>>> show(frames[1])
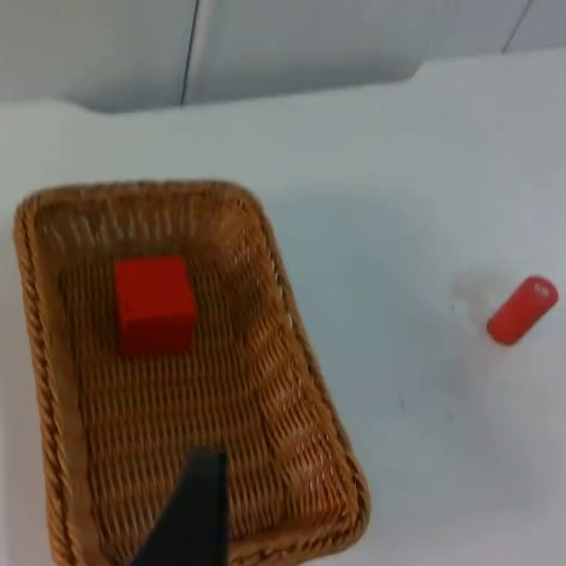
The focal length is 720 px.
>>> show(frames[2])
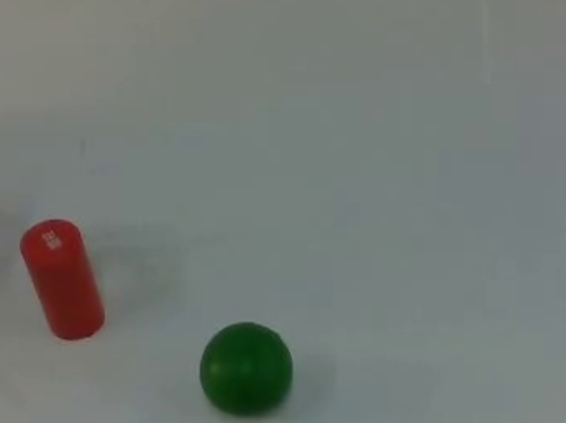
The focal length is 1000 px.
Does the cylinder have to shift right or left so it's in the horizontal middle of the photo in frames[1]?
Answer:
Left
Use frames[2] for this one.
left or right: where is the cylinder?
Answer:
Left
